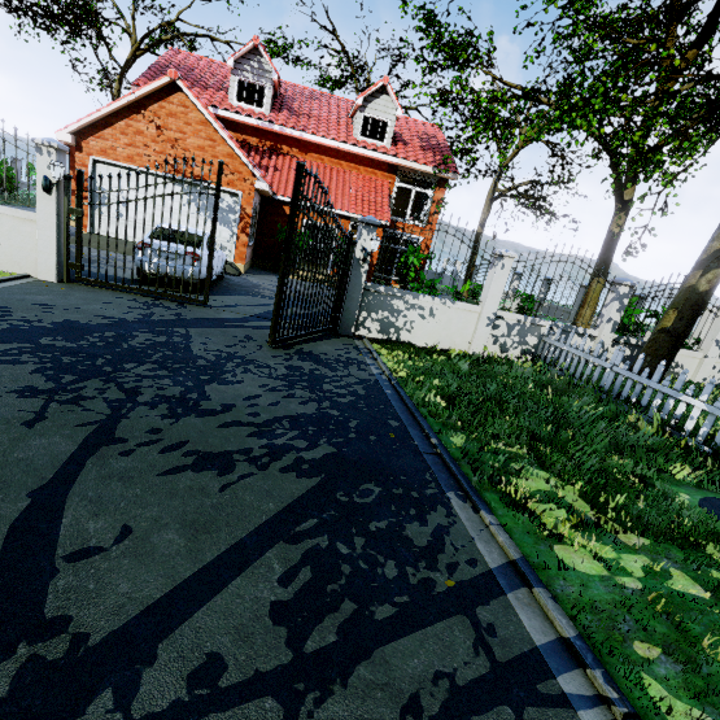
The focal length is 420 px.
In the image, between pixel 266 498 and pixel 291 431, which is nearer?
pixel 266 498

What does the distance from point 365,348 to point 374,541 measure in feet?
20.1

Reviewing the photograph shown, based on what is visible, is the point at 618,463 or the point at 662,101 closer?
the point at 618,463

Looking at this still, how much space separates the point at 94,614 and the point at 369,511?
1950 millimetres

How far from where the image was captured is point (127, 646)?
1.85 m

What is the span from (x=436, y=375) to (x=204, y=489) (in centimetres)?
545

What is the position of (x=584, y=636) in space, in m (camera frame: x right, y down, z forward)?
(1.42, 1.76, 2.62)

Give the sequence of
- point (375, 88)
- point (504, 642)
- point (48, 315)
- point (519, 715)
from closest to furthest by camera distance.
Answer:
point (519, 715)
point (504, 642)
point (48, 315)
point (375, 88)

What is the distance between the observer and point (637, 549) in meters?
3.64

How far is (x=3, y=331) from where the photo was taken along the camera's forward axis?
5.17 m

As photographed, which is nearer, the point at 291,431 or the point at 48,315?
the point at 291,431

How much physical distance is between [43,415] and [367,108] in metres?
21.5

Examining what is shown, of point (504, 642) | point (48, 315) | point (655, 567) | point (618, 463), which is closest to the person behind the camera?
point (504, 642)

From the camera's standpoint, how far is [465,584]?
2.80 meters

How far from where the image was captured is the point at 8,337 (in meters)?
5.01

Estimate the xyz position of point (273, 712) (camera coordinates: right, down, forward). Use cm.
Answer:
(-38, 155, 173)

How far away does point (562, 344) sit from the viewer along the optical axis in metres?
9.84

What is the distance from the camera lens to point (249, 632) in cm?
207

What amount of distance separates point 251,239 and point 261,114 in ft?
21.6

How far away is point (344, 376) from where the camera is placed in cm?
660

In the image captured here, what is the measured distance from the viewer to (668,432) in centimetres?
697

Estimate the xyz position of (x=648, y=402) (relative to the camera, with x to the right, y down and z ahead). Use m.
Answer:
(5.31, 0.81, 7.87)

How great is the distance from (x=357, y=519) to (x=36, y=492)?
2.23 metres
